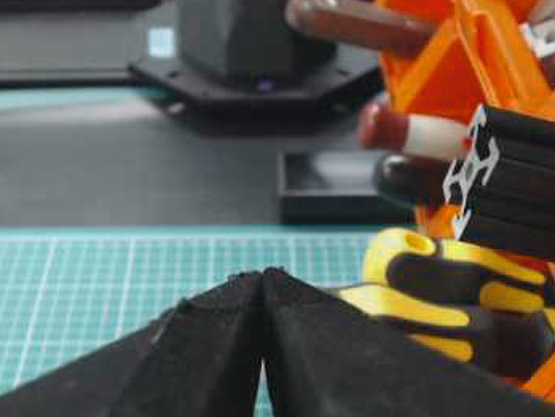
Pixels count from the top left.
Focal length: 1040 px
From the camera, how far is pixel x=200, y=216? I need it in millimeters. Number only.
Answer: 603
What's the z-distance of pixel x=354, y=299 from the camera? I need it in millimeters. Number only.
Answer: 283
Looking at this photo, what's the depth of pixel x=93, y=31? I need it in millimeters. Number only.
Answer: 812
